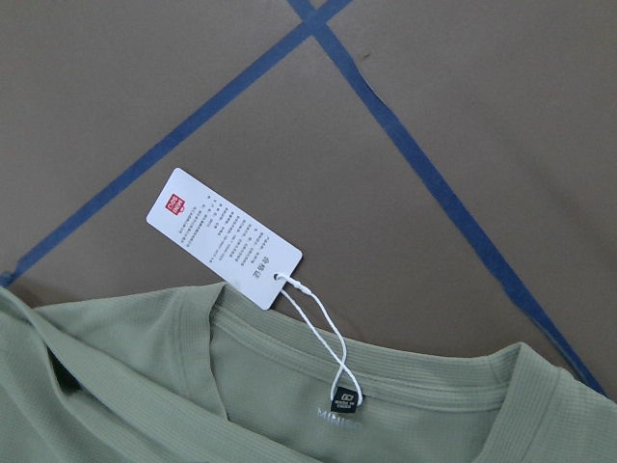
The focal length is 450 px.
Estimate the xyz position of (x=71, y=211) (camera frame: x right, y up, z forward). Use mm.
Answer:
(-159, 12, 299)

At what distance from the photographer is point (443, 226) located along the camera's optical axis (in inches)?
9.36

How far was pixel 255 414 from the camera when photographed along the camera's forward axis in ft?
0.84

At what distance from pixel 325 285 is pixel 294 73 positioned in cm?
12.6

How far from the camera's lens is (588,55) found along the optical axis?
226mm

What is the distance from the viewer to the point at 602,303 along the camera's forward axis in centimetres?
21.6

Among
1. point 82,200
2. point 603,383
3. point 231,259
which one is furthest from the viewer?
point 82,200

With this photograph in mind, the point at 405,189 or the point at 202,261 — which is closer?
the point at 405,189

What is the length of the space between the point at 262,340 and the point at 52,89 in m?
0.23

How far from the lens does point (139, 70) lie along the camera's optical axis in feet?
0.96

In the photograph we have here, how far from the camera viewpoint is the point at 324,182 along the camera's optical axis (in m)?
0.26

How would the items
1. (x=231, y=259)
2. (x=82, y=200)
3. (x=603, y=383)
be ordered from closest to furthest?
(x=603, y=383) → (x=231, y=259) → (x=82, y=200)

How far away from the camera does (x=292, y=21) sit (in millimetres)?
269

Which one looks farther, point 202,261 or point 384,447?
point 202,261

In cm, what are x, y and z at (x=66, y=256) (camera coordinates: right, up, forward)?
(-16.2, -1.7, 29.6)

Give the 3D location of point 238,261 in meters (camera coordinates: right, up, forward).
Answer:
(-0.042, -0.019, 0.265)

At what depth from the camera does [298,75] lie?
0.27m

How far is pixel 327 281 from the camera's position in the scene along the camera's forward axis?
0.25 m

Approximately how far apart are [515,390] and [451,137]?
0.439 ft

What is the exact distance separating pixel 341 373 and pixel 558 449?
11.1cm

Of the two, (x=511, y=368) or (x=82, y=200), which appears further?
(x=82, y=200)

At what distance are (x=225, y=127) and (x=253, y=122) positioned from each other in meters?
0.02

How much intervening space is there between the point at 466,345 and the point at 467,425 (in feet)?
0.13
